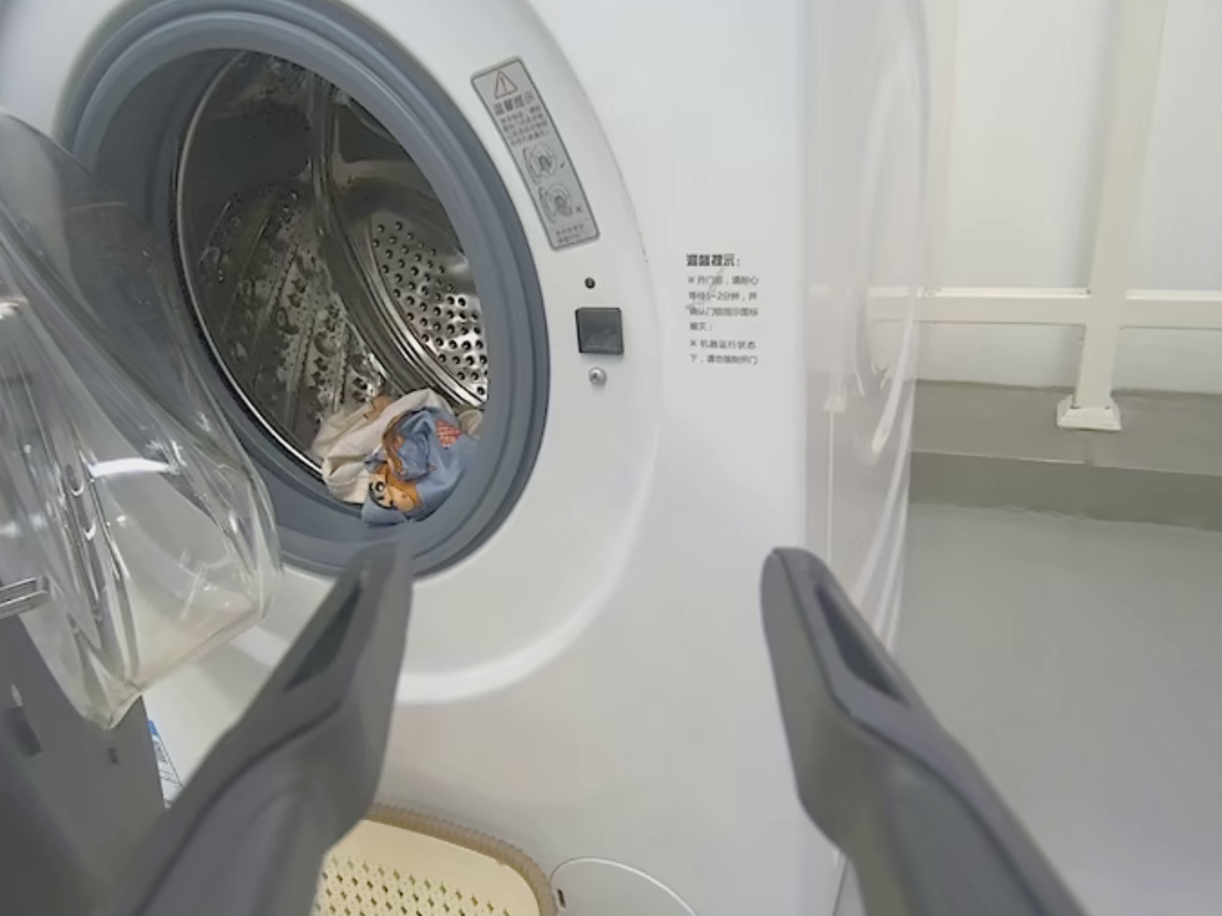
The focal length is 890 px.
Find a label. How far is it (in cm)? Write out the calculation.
Pixel: (509, 91)
Edges: (496, 67), (580, 244)
Size in the image = sqrt((580 - 496)**2 + (244 - 67)**2) = 196 px
Real size ~ 8.3 cm
Depth = focal length * real size / size in the image = 890 * 8.3 / 196 = 37.7 cm
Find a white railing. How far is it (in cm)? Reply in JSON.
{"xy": [1112, 308], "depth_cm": 116.3}
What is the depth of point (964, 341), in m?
1.346
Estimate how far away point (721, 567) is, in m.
0.428
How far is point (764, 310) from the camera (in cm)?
36.1
